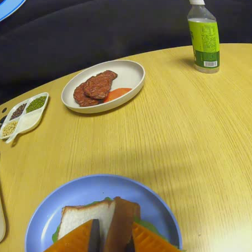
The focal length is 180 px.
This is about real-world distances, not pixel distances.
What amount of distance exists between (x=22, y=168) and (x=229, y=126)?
39.9 cm

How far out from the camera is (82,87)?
0.423m

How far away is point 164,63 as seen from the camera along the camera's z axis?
1.502 feet

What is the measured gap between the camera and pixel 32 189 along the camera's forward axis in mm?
275

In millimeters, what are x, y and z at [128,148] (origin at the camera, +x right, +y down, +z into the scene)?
(5, 41, 286)

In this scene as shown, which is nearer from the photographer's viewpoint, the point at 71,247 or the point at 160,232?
the point at 71,247

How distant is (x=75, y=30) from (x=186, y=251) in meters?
0.647

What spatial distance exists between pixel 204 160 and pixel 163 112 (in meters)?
0.128

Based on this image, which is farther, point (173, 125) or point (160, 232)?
point (173, 125)

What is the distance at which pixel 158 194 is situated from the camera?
21.8 cm

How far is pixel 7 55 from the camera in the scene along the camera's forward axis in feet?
1.623

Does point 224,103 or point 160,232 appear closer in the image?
point 160,232

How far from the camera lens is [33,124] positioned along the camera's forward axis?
15.40 inches

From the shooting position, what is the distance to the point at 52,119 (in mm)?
410

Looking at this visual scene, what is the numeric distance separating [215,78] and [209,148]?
0.213 m

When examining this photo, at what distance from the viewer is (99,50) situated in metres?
0.546

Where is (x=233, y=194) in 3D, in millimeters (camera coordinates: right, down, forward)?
(140, 93, 186)
